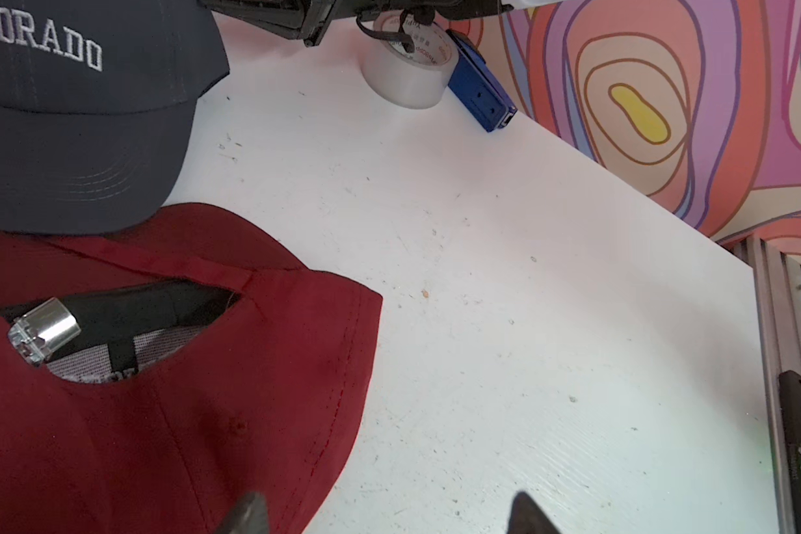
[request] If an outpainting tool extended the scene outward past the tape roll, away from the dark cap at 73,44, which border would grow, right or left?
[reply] Right
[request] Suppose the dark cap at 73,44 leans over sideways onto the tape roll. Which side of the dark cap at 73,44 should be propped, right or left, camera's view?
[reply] Right
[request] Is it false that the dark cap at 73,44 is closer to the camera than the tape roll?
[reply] No
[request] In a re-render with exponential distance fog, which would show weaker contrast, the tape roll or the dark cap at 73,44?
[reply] The tape roll
